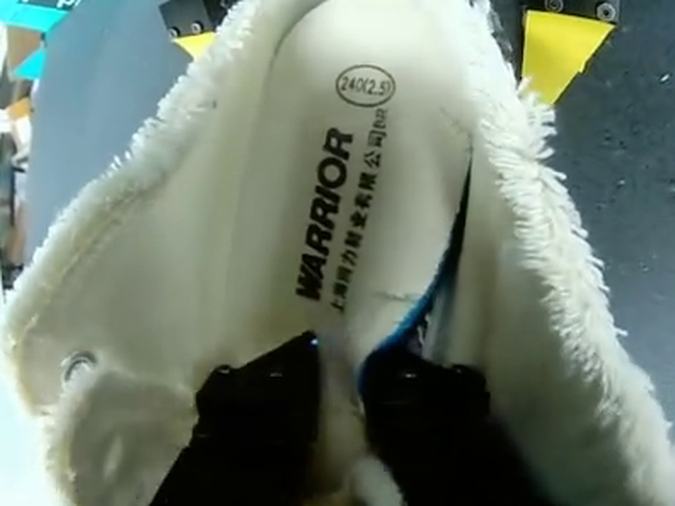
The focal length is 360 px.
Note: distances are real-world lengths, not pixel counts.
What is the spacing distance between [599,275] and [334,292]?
7.8 cm

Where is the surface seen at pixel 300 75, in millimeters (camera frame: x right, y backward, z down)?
(-10, -87, -47)

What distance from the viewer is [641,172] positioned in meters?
0.077

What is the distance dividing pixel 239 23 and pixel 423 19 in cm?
4.8

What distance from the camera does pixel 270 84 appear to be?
0.088m

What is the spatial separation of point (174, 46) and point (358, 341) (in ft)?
0.587

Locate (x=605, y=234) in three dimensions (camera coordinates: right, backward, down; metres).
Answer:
(0.080, -0.086, -0.003)

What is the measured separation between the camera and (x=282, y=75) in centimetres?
8.7

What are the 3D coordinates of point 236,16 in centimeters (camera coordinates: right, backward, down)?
(-2.5, -7.2, -5.8)

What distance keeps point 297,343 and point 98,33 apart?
0.303 meters

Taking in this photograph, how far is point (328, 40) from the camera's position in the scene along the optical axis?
84 millimetres

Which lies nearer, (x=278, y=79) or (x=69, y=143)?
(x=278, y=79)

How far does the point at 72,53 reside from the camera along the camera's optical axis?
240 mm

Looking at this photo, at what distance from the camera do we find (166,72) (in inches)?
6.54

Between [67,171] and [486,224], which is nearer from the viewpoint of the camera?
[486,224]

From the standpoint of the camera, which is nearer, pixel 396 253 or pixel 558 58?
pixel 558 58

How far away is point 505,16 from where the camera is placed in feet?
0.289

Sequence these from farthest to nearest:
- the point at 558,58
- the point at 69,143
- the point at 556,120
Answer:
the point at 69,143, the point at 556,120, the point at 558,58

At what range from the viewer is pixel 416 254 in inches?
3.60

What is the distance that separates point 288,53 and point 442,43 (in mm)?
41

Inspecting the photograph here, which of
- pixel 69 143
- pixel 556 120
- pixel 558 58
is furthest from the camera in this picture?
pixel 69 143

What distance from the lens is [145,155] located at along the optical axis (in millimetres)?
66

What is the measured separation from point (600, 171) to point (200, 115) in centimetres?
11.1
